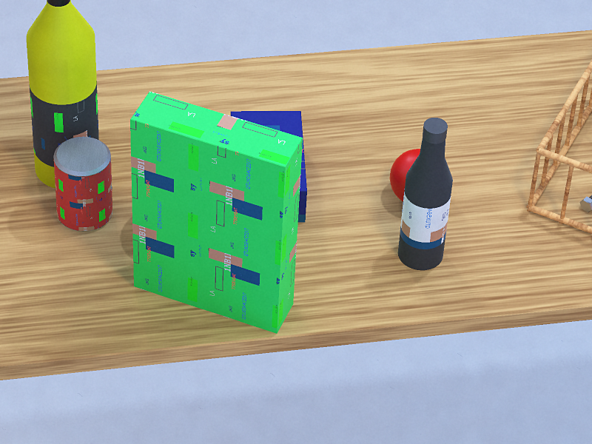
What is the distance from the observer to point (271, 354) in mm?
3855

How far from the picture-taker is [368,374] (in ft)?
12.568

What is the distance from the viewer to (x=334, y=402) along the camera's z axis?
12.405 feet

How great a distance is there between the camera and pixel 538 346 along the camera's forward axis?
389.3 cm

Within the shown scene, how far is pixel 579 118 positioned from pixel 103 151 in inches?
26.81

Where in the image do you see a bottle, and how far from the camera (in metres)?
[426,201], 2.671 metres

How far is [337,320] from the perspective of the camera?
8.837ft

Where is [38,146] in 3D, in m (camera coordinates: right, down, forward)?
(-0.344, -0.101, 2.806)

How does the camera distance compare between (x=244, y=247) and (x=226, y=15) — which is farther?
(x=226, y=15)

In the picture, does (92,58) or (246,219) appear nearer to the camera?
(246,219)

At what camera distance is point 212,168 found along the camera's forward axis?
8.243ft

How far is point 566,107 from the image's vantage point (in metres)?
2.823

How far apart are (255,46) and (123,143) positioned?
1578 mm

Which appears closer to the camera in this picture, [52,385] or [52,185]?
[52,185]

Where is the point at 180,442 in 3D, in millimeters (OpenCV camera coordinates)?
(-202, 388, 3702)

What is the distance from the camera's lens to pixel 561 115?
281.2 cm

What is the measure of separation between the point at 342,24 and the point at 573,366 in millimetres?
1033

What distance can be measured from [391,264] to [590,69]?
15.71 inches
